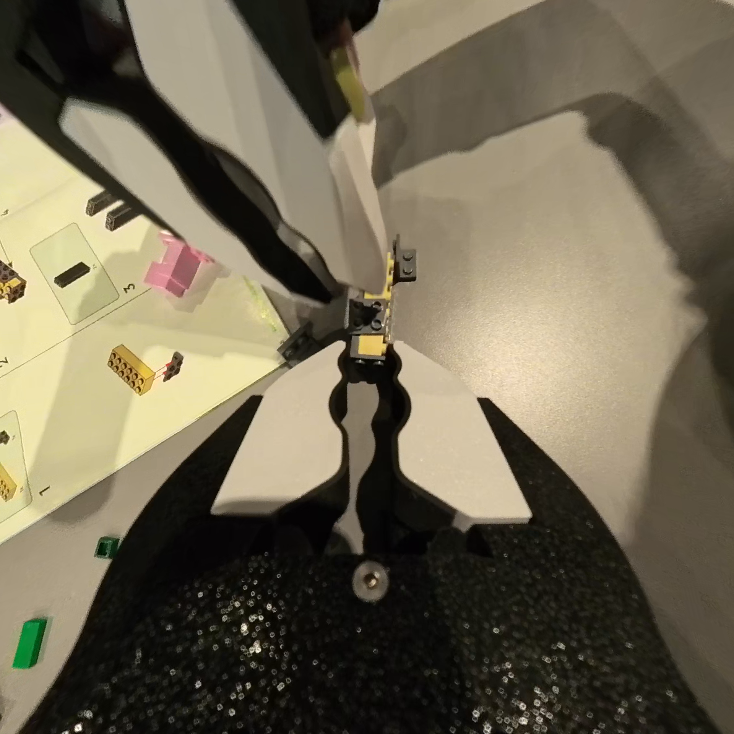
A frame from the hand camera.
The estimated depth of the yellow-black assembly near <371, 317> from the camera is 13.0 cm.
From the lens, pixel <395, 64> is about 20.3 cm away.
The estimated depth of pixel <527, 610> from the camera is 4.7 cm.
